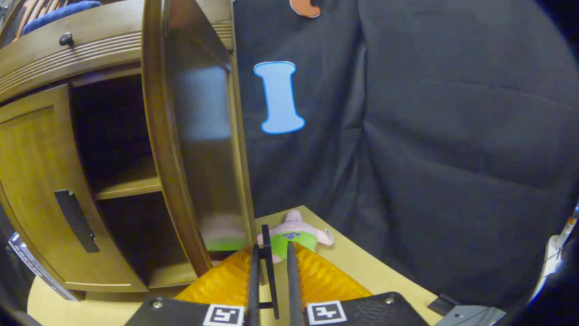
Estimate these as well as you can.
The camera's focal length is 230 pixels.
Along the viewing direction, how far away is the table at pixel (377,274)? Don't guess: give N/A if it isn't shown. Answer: 505 mm
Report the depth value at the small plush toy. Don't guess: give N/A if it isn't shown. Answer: 574 mm
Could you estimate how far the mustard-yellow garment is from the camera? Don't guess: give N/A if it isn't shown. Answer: N/A
